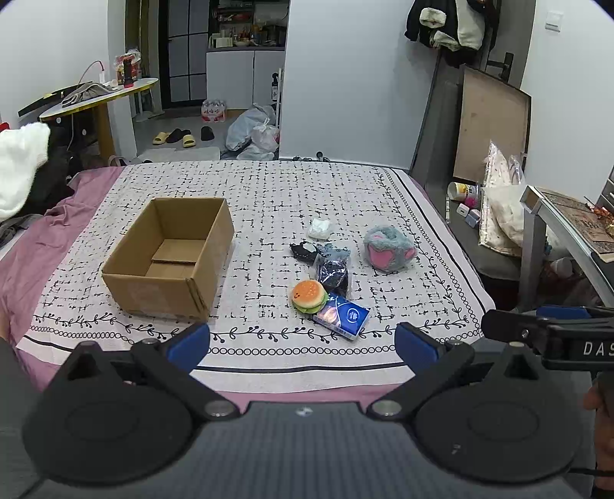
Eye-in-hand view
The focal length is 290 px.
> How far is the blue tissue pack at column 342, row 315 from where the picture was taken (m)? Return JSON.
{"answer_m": 0.42}
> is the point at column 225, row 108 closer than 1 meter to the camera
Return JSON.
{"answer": false}
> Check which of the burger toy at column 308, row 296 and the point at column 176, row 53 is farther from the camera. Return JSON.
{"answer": "point at column 176, row 53"}
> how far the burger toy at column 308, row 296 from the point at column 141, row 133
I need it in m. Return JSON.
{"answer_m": 2.75}
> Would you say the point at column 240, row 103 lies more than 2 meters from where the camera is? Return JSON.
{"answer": true}
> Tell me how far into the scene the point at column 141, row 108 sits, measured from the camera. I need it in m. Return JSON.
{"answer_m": 2.64}
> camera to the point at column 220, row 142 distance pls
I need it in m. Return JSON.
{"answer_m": 2.09}
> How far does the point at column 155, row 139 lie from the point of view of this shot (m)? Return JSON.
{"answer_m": 2.04}
